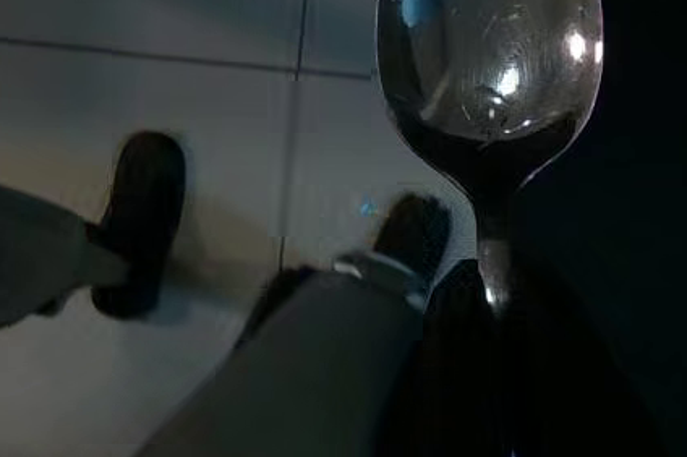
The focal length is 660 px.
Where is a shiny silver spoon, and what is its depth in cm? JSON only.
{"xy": [490, 17], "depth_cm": 11.1}
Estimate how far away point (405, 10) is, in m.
0.12
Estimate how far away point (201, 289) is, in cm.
68.6
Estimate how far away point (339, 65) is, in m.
0.66
